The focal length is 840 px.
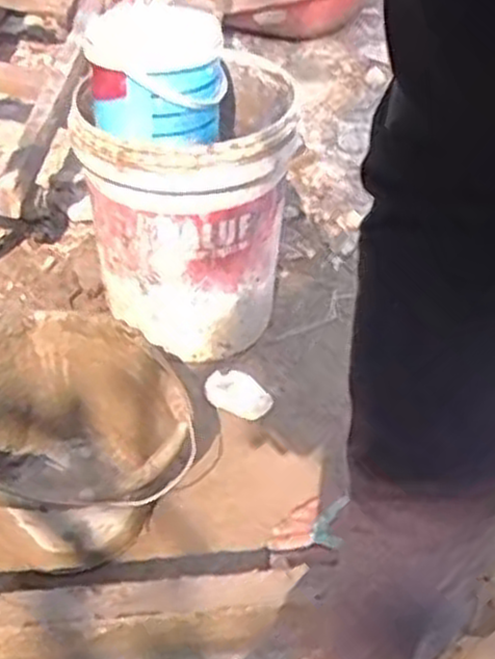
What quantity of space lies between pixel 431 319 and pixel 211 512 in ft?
2.47

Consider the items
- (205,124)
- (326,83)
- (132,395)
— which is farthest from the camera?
(326,83)

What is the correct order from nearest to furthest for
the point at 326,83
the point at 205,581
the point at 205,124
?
the point at 205,581 → the point at 205,124 → the point at 326,83

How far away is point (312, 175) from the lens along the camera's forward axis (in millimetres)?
1696

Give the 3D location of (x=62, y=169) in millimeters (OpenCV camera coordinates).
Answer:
(-371, -315, 1671)

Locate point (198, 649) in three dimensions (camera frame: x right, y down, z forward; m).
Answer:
(-0.051, 0.326, 0.826)

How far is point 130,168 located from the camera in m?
1.06

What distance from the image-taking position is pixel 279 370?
1283mm

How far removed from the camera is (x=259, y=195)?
1140 millimetres

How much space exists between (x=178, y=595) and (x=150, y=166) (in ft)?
1.74

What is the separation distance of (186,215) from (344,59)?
113.7 centimetres

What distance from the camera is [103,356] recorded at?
105.3 cm

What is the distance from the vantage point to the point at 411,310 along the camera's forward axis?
356 millimetres

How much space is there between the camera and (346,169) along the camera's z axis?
1724 mm

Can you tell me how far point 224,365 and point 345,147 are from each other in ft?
2.39

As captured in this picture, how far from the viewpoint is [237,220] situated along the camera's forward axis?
1145 millimetres

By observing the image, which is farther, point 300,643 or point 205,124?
point 205,124

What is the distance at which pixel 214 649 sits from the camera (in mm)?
824

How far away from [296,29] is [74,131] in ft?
3.91

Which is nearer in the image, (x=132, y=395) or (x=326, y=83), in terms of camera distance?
(x=132, y=395)

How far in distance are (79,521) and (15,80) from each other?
1.20 m

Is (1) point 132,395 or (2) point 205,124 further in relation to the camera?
(2) point 205,124

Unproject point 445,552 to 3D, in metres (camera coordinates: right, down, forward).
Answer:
(0.092, 0.105, 0.391)
